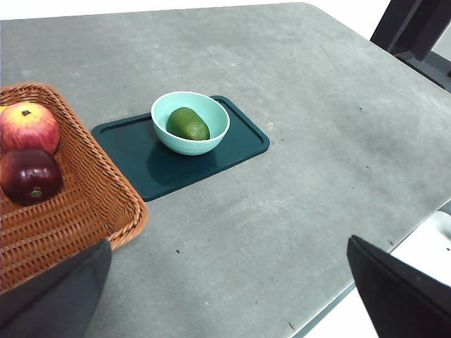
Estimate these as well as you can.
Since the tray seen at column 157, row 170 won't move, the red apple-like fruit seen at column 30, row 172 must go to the right in the image to meet it.
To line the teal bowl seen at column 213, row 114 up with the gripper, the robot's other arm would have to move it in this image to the right.
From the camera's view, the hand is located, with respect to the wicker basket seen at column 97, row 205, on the right.
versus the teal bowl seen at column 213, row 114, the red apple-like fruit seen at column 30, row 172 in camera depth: closer
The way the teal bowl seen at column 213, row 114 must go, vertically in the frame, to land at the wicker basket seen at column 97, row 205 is down.
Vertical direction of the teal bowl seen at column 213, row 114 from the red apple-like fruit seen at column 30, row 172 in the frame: up
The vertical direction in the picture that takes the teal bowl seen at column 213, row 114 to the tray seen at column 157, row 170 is down.
